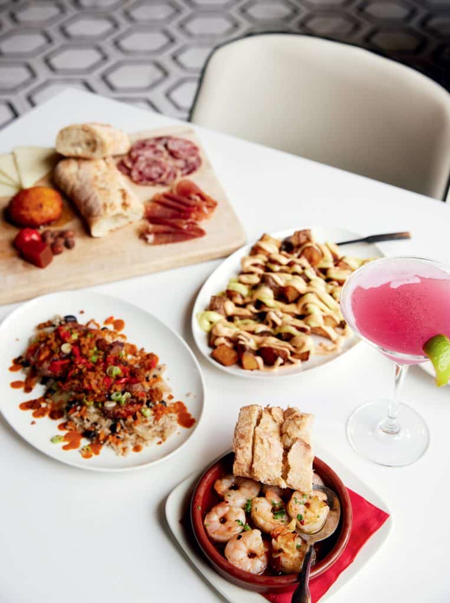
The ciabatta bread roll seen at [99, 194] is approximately 7 centimeters in width.
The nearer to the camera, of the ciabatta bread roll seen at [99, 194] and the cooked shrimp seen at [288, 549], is the cooked shrimp.
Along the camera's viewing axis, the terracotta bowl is 90 centimeters out.
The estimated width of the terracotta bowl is 14 centimeters.
